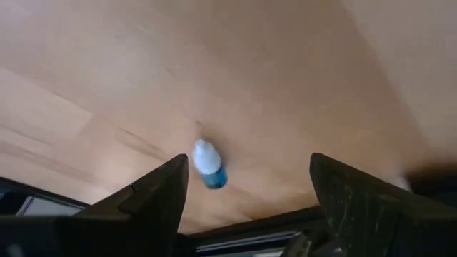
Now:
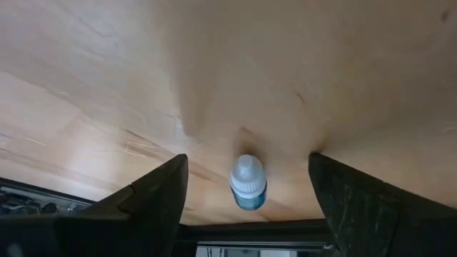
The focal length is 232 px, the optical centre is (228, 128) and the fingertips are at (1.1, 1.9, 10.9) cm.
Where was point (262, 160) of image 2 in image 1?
[219, 149]
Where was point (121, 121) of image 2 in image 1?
[124, 123]
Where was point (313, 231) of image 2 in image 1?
[288, 224]
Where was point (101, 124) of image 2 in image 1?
[108, 127]
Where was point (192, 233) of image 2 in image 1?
[192, 242]
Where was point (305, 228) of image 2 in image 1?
[282, 222]
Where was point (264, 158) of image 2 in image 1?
[222, 148]
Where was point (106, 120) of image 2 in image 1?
[112, 123]
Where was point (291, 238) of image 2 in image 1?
[272, 232]
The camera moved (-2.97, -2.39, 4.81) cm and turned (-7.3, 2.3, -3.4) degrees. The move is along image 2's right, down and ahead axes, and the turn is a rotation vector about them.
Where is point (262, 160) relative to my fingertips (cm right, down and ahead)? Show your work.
In image 1: (219, 149)
Lens distortion: small
Corrected for the turn = (219, 149) rotated by (7.3, -2.3, 3.4) degrees = (209, 119)
Disparity in x = 209 - 262 = -53 px
Pixels from centre = 209 - 228 = -19 px
Depth = (focal length · move right - pixels from centre · move ahead) / disparity = (232 · (-2.97) - (-19) · 4.81) / (-53) = (-689.04 - (-91.39)) / (-53) = -597.65 / (-53) = 11.3 cm
Right of the camera = (x - centre x) · depth / focal length = (262 - 228) · 11.3 / 232 = 1.7 cm
Down from the camera = (y - centre y) · depth / focal length = (160 - 128) · 11.3 / 232 = 1.6 cm
From the fingertips = (right, down, depth) - fingertips = (1.7, 1.6, 11.3) - (1.1, 1.9, 10.9) = (0.6, -0.3, 0.4) cm
Between the fingers? yes
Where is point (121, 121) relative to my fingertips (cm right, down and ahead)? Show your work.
In image 1: (124, 123)
Lens distortion: small
Corrected for the turn = (124, 123) rotated by (7.3, -2.3, 3.4) degrees = (113, 86)
Disparity in y = 86 - 121 = -35 px
Pixels from centre = 86 - 128 = -42 px
Depth = (focal length · move down - pixels from centre · move ahead) / disparity = (232 · (-2.39) - (-42) · 4.81) / (-35) = (-554.48 - (-202.02)) / (-35) = -352.46 / (-35) = 10.1 cm
Right of the camera = (x - centre x) · depth / focal length = (121 - 228) · 10.1 / 232 = -4.7 cm
Down from the camera = (y - centre y) · depth / focal length = (121 - 128) · 10.1 / 232 = -0.3 cm
From the fingertips = (right, down, depth) - fingertips = (-4.7, -0.3, 10.1) - (1.1, 1.9, 10.9) = (-5.8, -2.2, -0.8) cm
Between the fingers? no
